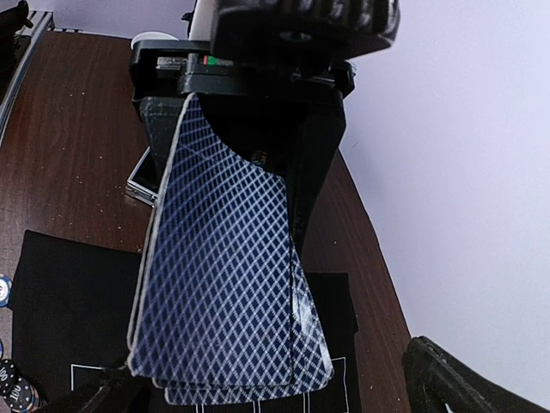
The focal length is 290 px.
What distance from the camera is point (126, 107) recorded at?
0.433 meters

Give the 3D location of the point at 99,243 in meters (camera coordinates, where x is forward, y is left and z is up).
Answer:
(0.317, 0.226, -0.050)

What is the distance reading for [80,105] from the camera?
38.3cm

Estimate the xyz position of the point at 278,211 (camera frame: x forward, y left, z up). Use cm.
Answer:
(11.6, 0.0, -0.3)

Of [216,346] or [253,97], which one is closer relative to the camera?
[216,346]

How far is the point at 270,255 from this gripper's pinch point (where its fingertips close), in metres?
0.039

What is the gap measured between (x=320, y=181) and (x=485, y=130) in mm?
504

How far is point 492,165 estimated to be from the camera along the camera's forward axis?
43.0 cm

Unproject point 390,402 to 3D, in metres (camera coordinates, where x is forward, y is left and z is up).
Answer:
(0.426, -0.206, -0.364)

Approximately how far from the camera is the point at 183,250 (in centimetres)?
7.7

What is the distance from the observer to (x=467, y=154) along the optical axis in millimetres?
470

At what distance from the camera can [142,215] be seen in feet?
1.210

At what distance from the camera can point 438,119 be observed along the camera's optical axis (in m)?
0.517

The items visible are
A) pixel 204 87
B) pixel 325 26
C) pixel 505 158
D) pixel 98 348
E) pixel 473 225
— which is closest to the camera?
pixel 325 26

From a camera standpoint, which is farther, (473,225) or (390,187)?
(390,187)

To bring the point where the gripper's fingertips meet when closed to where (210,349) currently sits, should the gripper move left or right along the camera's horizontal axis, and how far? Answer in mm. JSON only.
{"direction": "left", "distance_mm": 20}

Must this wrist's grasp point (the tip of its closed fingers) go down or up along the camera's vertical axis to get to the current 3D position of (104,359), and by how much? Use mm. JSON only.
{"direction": "down", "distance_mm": 118}

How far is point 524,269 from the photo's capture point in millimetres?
374

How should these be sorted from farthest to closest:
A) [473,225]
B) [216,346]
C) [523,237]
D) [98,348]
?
1. [473,225]
2. [523,237]
3. [98,348]
4. [216,346]

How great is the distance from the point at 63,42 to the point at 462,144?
2.679 feet

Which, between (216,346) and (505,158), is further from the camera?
(505,158)

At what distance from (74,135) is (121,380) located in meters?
0.423

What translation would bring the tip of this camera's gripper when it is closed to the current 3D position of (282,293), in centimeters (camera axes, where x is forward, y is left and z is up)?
(0.6, 0.0, 2.4)

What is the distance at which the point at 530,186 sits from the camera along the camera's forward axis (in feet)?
1.218

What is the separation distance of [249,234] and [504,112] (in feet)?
1.803

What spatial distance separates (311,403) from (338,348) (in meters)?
0.097

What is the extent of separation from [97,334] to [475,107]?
696mm
